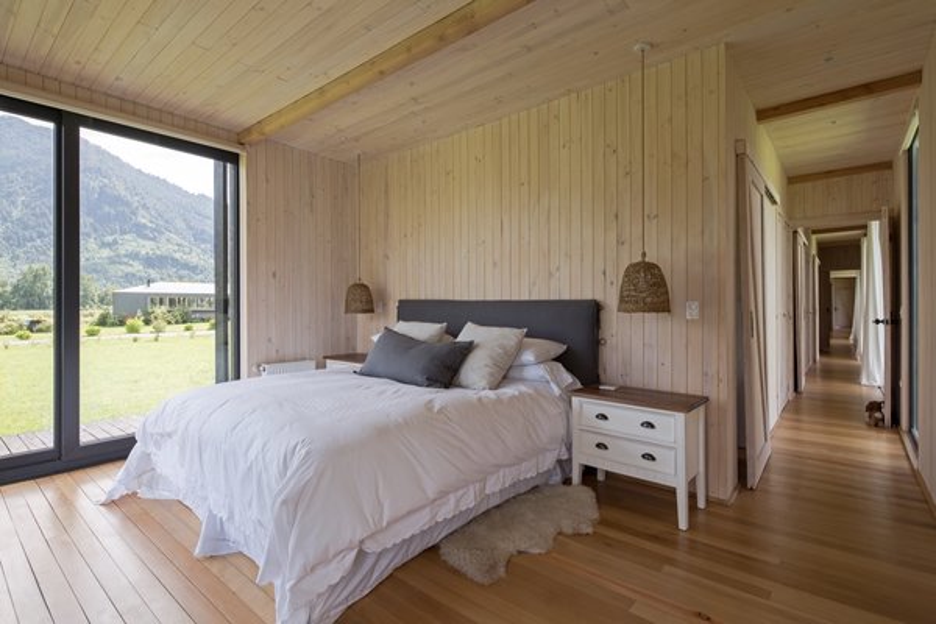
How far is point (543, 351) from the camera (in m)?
3.11
